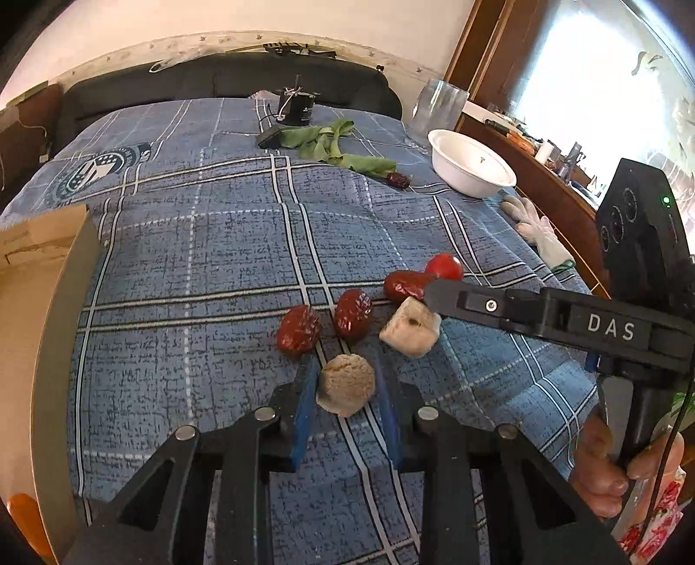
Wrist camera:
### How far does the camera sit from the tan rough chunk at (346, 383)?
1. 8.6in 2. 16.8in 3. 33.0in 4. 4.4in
4.

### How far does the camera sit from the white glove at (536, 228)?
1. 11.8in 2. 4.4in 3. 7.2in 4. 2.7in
1.

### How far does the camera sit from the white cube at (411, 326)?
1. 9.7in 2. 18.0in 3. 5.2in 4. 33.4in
3.

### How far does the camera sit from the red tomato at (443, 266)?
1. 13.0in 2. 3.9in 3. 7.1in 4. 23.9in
3.

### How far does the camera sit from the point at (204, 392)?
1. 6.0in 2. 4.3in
2.

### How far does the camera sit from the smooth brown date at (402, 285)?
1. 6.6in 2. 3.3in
1.

